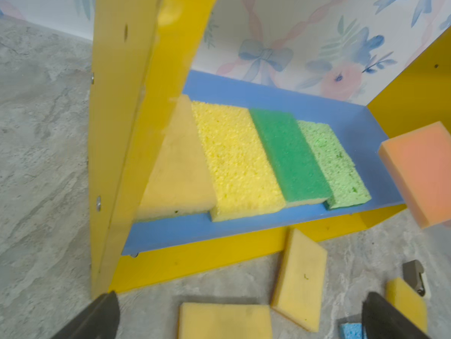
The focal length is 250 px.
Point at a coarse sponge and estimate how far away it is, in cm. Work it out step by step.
Position in the image: (302, 181)
Edge pixels: (274, 110), (310, 204)
Apparent size = √((310 − 274)² + (204 − 110)²) = 101 px
Physical size ≈ 11.6 cm
Depth = focal length × physical size ÷ apparent size = 250 × 11.6 ÷ 101 = 28.7 cm
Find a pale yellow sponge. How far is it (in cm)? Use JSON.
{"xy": [249, 194], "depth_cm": 23.2}
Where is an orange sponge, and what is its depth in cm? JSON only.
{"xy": [431, 169], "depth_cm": 29.0}
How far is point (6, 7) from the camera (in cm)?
42.7
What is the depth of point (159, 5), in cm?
6.0
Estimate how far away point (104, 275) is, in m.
0.206
